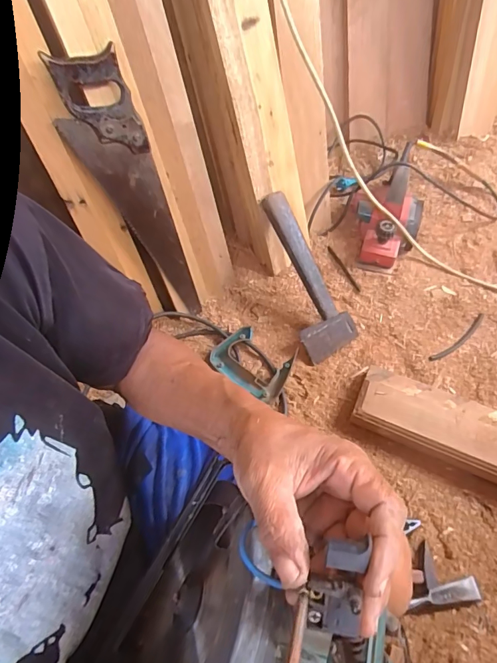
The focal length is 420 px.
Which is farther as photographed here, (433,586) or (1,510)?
(433,586)

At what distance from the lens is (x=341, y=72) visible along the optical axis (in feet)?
3.530

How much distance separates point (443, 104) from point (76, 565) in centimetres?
135.2

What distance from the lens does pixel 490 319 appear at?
883mm

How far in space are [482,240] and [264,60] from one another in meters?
0.648

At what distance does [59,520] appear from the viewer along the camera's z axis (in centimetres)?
33.9

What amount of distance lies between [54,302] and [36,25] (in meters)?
0.403

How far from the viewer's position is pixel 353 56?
1078 mm

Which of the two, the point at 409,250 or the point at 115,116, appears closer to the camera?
the point at 115,116

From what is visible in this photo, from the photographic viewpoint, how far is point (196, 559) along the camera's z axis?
357mm

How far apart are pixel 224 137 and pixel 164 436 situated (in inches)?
22.63

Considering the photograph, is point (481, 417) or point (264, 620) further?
point (481, 417)

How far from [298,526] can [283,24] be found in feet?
2.496

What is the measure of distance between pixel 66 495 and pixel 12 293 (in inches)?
7.02

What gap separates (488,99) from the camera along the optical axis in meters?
1.214

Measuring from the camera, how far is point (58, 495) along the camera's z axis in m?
0.336

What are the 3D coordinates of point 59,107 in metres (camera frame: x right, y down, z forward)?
(-0.251, -0.297, 0.551)

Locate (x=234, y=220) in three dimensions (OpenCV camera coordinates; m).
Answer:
(-0.033, -0.258, 0.965)

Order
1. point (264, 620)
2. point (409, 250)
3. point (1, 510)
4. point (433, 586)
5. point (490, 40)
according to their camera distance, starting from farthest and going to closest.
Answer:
point (490, 40) → point (409, 250) → point (433, 586) → point (1, 510) → point (264, 620)

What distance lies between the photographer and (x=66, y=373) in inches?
13.51

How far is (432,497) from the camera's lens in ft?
2.381

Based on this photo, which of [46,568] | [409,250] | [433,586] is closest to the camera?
[46,568]

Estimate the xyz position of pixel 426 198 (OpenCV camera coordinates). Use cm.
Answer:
(45.0, -33.4, 104.9)
